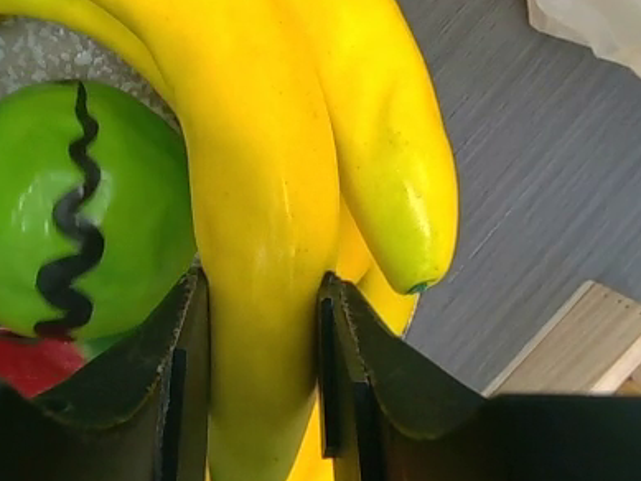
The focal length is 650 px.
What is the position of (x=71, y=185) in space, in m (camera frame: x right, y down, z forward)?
(-0.066, -0.015, 0.168)

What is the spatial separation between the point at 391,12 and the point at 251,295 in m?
0.080

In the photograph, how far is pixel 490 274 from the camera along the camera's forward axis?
1.216 ft

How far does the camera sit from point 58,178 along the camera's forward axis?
0.167m

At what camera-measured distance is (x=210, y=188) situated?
136mm

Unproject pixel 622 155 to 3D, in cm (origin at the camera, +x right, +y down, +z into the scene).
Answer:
(17.6, -5.0, 38.5)

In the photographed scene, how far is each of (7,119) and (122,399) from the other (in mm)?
127

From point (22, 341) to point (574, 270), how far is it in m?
0.318

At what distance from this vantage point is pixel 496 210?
0.356 m

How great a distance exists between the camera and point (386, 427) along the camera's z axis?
69mm

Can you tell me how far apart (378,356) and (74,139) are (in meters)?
0.116

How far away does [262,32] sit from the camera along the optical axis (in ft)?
0.443

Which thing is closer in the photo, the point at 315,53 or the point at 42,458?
the point at 42,458

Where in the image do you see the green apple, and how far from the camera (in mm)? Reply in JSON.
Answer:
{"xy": [60, 211], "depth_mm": 167}

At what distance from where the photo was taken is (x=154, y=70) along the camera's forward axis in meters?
0.161

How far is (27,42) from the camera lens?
21.7cm

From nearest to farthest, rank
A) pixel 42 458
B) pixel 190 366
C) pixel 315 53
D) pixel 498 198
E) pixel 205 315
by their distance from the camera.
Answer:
pixel 42 458 → pixel 190 366 → pixel 205 315 → pixel 315 53 → pixel 498 198

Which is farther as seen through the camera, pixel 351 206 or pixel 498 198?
pixel 498 198
